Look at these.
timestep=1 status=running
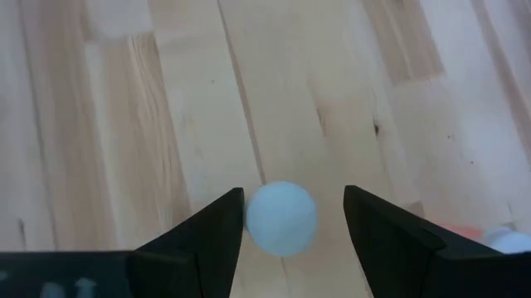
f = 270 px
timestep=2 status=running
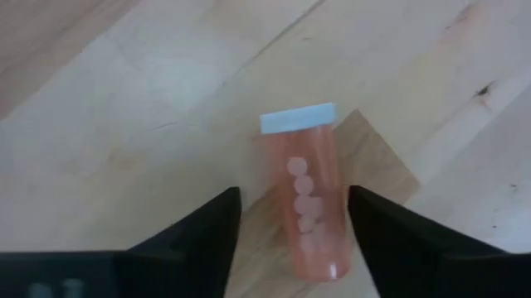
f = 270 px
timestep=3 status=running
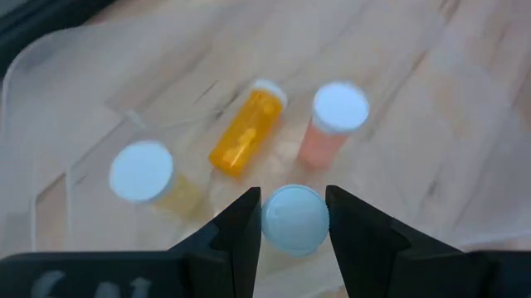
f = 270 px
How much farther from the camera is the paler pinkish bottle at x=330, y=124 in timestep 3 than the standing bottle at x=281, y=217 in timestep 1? 3.1 cm.
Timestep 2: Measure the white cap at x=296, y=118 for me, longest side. 2.9 cm.
